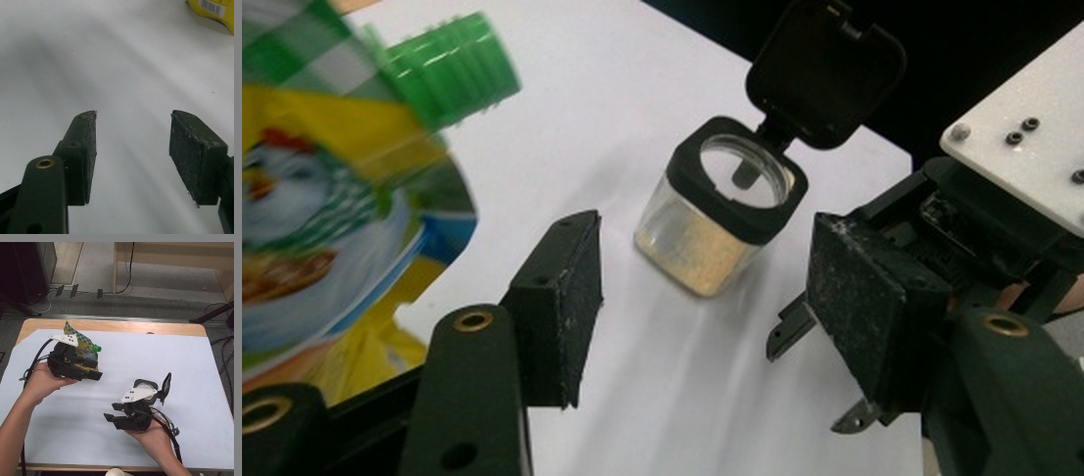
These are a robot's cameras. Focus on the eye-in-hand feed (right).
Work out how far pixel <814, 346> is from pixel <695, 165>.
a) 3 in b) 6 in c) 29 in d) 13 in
b

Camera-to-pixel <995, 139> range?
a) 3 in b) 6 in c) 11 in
b

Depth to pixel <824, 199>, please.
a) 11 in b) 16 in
b

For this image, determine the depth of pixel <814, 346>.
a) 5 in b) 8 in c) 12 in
c

